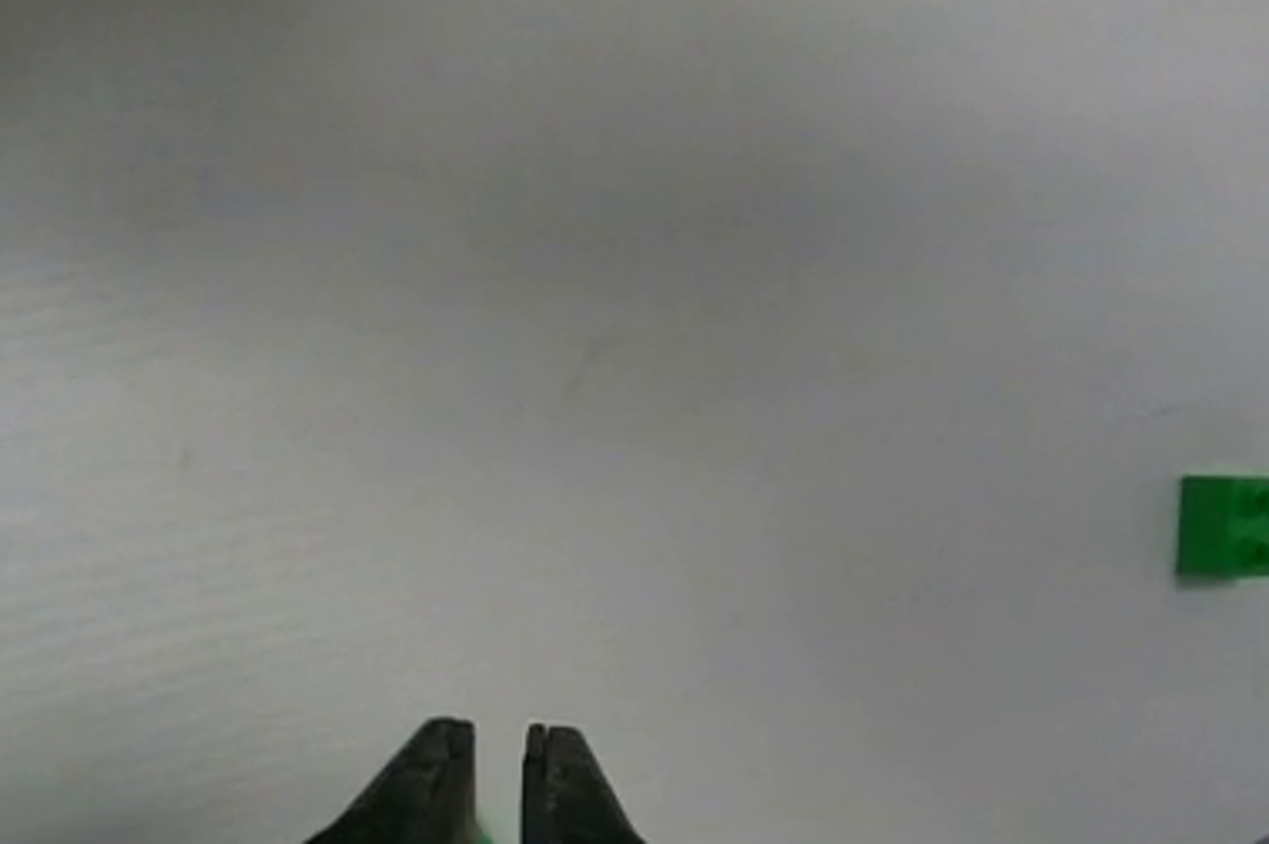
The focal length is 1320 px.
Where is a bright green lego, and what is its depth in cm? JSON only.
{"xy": [1237, 517], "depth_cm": 40.3}
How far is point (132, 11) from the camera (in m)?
0.259
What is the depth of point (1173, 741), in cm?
42.7
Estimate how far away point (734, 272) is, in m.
0.330
